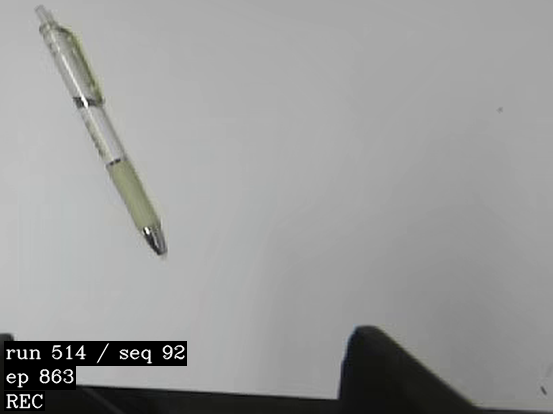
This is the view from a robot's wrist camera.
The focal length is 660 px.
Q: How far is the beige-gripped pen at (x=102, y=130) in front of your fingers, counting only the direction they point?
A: That'd be 23.9 centimetres.
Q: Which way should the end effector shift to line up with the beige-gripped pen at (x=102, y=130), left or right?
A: Left, as far as I can tell.
